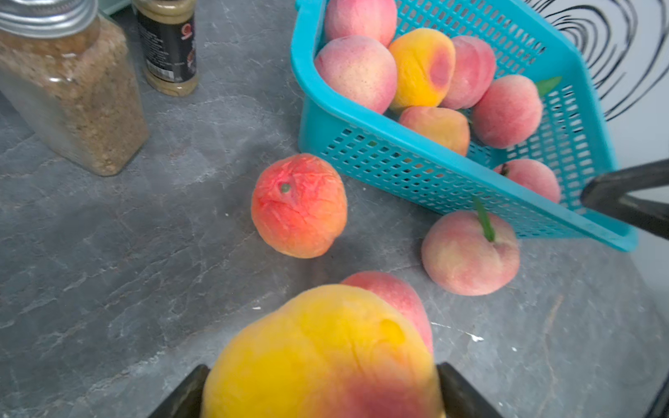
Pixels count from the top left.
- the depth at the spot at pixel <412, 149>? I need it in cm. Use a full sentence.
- From the viewpoint of this photo, the spot at pixel <412, 149> is 17.7 cm away.
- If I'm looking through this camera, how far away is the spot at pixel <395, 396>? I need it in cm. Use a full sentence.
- The z-distance from the camera to the spot at pixel <395, 396> is 7.1 cm.
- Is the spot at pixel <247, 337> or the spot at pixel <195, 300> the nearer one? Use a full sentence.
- The nearer to the camera, of the spot at pixel <247, 337> and the spot at pixel <195, 300>, is the spot at pixel <247, 337>.
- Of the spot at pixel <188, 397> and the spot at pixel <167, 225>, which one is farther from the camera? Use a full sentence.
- Looking at the spot at pixel <167, 225> and the spot at pixel <188, 397>, the one further back is the spot at pixel <167, 225>.
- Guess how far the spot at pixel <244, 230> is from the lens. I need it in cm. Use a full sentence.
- Seen from the camera, the spot at pixel <244, 230> lies at a depth of 21.9 cm.
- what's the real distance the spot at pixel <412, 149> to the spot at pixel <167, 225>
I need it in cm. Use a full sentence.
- Between the spot at pixel <412, 149> and the spot at pixel <167, 225>, the distance is 17.6 cm.
